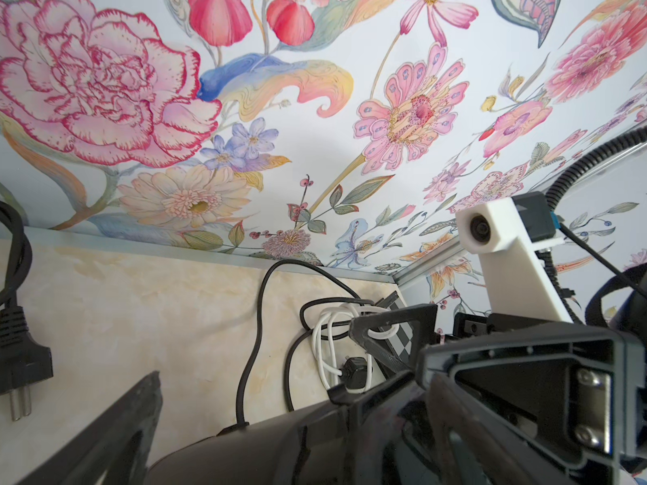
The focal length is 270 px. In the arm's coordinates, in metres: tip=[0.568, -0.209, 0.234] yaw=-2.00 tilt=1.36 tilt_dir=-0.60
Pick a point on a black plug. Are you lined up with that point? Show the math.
Black plug: at (14, 365)
Going straight down, the gripper lands at: (116, 479)
Error right in the image ≈ -0.095 m
Error up in the image ≈ 0.044 m
Image right, in the arm's axes = (cos(yaw), sin(yaw)) = (cos(-2.00), sin(-2.00)) = (-0.416, -0.909)
Image up, in the arm's axes = (-sin(yaw), cos(yaw)) = (0.909, -0.416)
Move = error right × image right + error up × image up = -0.095 × (-0.416, -0.909) + 0.044 × (0.909, -0.416) = (0.080, 0.068) m
Goal = tip + move = (0.568, -0.209) + (0.080, 0.068) = (0.648, -0.141) m
Length of the move = √(0.080² + 0.068²) = 0.105 m
Lined up (within 0.02 m)? 0.105 ≥ 0.02, so no
